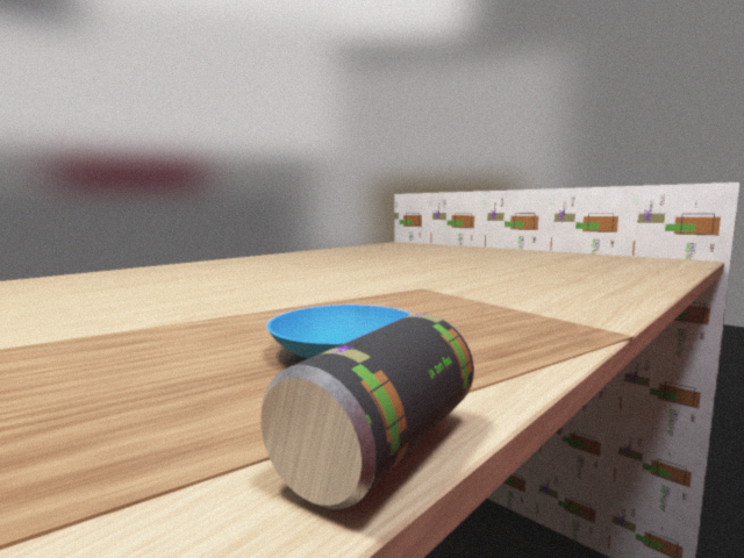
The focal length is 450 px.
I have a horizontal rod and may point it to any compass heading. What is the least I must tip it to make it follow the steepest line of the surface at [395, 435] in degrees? 86
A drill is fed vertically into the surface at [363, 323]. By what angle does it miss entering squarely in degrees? 39
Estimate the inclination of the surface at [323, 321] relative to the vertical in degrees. 46
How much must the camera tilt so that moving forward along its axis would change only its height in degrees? 81
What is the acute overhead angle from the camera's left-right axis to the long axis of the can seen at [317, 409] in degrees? 57
